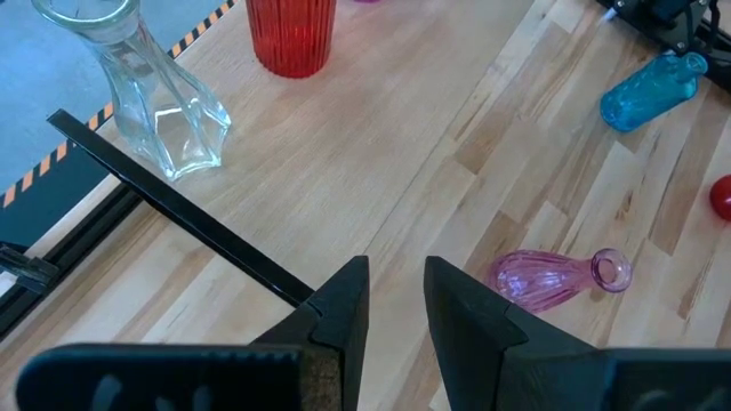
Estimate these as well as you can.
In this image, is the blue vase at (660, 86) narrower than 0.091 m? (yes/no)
Yes
